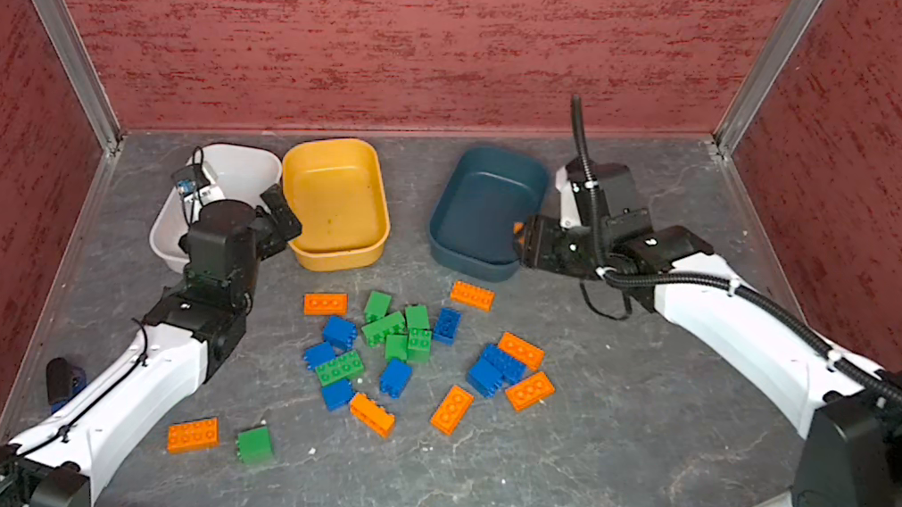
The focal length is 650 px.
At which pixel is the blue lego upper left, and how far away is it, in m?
(338, 331), 0.959 m
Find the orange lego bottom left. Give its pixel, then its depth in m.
(369, 412), 0.872 m
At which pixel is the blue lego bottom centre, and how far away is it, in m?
(394, 377), 0.931 m
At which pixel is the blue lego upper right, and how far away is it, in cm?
(450, 320), 97.6 cm
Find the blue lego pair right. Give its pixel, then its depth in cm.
(493, 369), 91.3 cm
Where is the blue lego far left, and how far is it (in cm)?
(318, 354), 94.0 cm
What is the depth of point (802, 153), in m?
1.066
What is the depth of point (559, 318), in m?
0.994
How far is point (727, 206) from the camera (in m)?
1.159
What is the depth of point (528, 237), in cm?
81.2
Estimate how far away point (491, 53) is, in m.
1.124
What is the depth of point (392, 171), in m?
1.190
